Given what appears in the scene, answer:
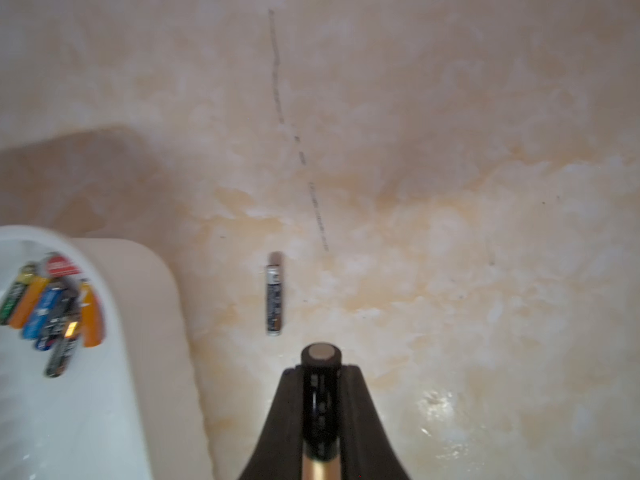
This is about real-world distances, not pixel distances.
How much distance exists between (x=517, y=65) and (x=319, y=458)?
21.6 cm

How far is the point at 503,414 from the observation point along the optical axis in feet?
0.576

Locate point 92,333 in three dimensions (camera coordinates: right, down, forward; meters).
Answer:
(-0.154, 0.059, 0.181)

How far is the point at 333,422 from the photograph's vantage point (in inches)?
3.16

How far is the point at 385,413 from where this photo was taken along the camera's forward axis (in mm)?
181

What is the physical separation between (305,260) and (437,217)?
0.088 m

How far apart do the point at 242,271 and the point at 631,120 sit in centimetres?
25.4

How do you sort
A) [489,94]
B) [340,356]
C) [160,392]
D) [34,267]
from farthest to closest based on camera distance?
1. [34,267]
2. [489,94]
3. [160,392]
4. [340,356]

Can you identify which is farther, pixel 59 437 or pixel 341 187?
pixel 59 437

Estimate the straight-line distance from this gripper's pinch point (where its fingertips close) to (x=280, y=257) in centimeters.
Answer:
9.6

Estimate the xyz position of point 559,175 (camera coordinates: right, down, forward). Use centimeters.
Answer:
(14.7, -3.7, 16.5)

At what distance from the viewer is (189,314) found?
187mm

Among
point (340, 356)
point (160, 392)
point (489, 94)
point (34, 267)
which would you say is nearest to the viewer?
point (340, 356)

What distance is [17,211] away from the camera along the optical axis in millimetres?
191

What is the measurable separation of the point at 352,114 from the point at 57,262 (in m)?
0.212

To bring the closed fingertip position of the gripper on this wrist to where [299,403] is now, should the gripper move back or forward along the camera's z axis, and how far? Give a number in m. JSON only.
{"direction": "back", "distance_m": 0.020}

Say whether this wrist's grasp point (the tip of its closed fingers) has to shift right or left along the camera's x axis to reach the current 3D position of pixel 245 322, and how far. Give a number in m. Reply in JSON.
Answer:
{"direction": "left", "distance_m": 0.051}

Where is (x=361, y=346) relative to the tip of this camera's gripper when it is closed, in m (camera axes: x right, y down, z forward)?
(0.027, 0.016, 0.084)

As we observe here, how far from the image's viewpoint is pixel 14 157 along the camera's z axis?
0.190 m

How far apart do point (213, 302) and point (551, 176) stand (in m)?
0.229

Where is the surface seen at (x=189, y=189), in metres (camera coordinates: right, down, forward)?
(-0.089, -0.033, 0.182)

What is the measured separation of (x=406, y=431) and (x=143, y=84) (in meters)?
0.281

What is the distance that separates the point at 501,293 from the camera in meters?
0.171

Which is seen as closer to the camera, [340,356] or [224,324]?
[340,356]

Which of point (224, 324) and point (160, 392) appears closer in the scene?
point (160, 392)

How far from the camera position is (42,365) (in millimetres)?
194

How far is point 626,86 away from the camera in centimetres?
15.9
